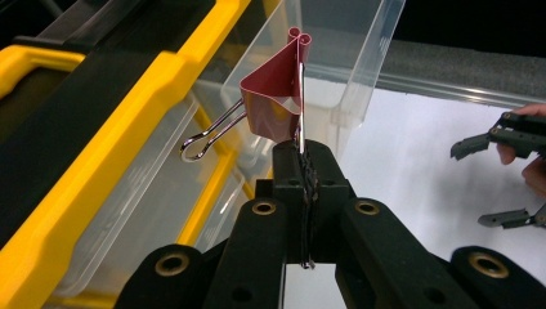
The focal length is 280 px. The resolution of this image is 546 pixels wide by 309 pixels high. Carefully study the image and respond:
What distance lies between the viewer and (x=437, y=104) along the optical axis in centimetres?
47.0

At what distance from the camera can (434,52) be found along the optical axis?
1248 millimetres

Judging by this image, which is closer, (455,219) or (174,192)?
(174,192)

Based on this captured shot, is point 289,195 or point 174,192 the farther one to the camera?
point 174,192

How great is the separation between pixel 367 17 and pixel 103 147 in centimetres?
19.6

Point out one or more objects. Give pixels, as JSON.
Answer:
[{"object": "dark red binder clip", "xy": [277, 97]}]

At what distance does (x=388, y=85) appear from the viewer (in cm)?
126.4

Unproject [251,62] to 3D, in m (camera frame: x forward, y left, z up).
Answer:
(0.182, 0.014, 0.060)

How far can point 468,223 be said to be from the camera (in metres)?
0.37

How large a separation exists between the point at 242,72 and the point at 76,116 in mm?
93

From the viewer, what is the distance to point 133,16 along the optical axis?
0.18 m

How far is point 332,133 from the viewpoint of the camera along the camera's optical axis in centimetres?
15.5

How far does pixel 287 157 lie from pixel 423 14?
1.30 meters

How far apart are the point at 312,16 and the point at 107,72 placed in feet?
0.52

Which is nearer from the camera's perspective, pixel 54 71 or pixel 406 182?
pixel 54 71

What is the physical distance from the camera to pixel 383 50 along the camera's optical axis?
162mm

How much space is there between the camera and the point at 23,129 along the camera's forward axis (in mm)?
140

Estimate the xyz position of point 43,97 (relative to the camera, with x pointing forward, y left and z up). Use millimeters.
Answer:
(179, 149, 37)
